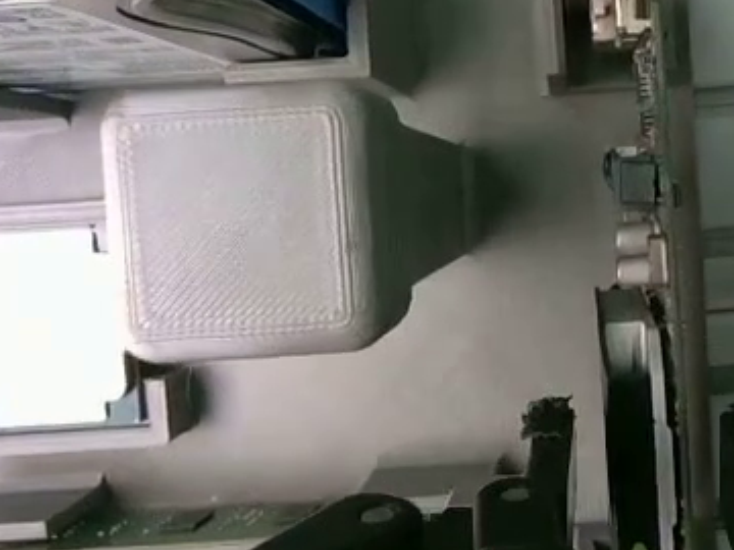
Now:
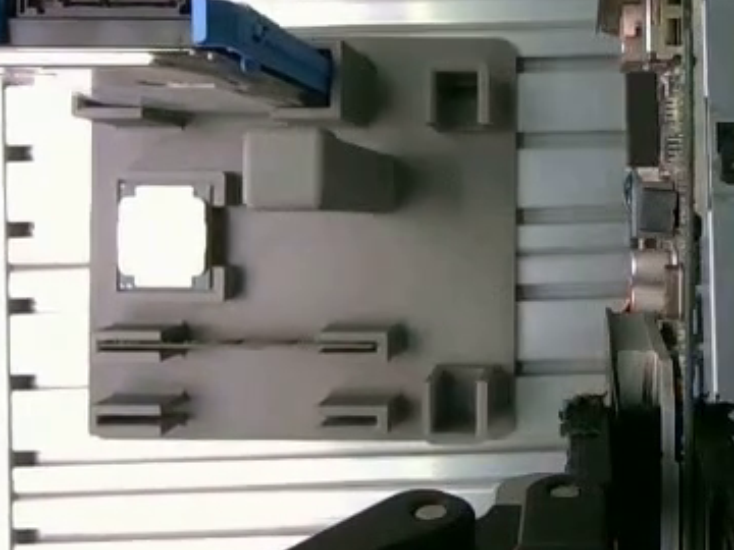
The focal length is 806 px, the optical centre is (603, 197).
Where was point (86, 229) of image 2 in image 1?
out of view
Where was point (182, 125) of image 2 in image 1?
[66, 114]
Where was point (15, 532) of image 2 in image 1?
out of view
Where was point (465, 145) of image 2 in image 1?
[597, 118]
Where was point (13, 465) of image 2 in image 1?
out of view
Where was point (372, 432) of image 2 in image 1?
out of view
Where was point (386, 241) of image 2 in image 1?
[466, 306]
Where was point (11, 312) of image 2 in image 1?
out of view
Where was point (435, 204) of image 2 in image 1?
[552, 232]
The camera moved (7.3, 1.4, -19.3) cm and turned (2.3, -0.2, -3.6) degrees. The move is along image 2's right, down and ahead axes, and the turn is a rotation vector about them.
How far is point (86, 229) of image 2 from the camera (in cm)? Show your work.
Same point in image 1: out of view, so can't triangulate
Estimated depth ≈ 42.0 cm
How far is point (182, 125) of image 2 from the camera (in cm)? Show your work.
Same point in image 1: (66, 114)
Lens distortion: too large to triangulate
Estimated depth ≈ 41.0 cm
